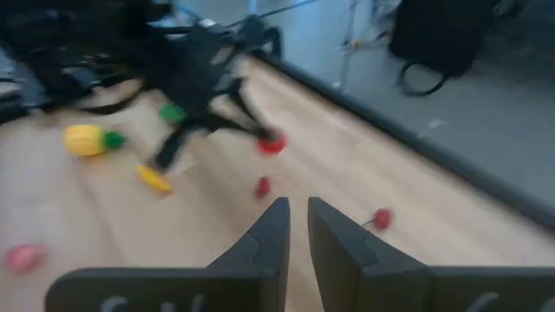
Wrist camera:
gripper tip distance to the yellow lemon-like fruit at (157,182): 31 cm
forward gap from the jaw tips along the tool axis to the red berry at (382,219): 18 cm
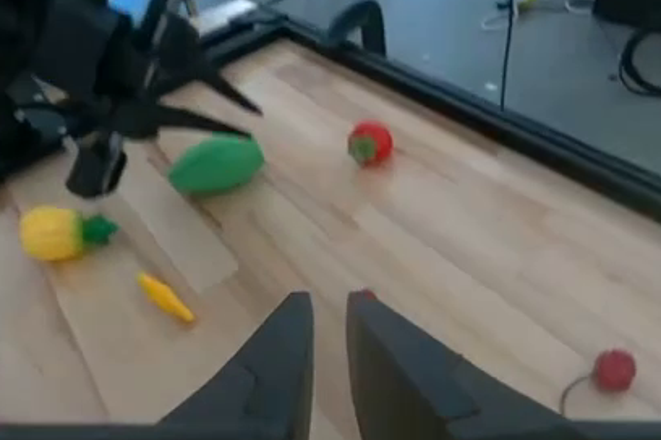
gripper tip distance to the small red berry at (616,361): 26 cm
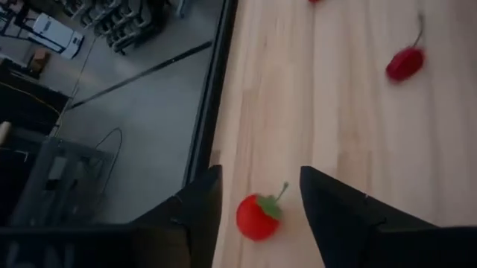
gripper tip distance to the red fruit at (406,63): 16 cm
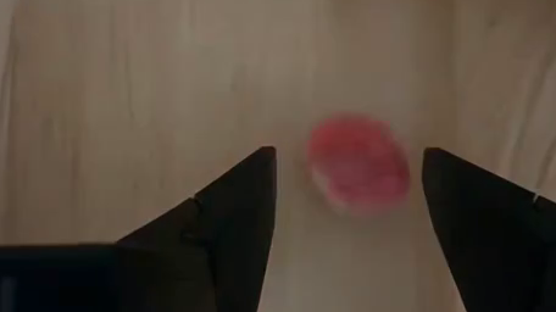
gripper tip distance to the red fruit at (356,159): 2 cm
